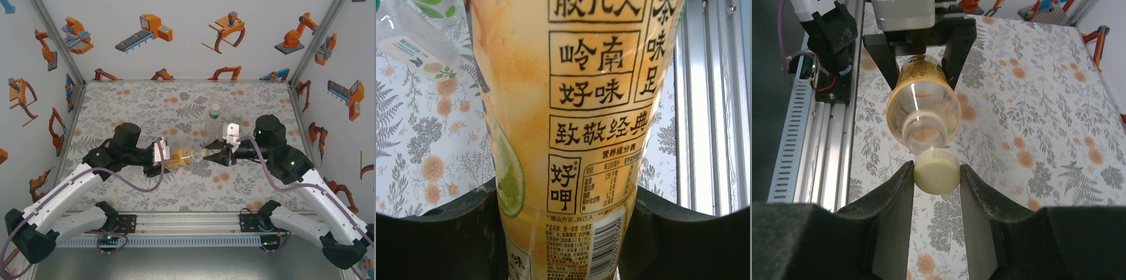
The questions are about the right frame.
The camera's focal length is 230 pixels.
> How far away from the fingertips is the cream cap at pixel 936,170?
About 1.1 cm.
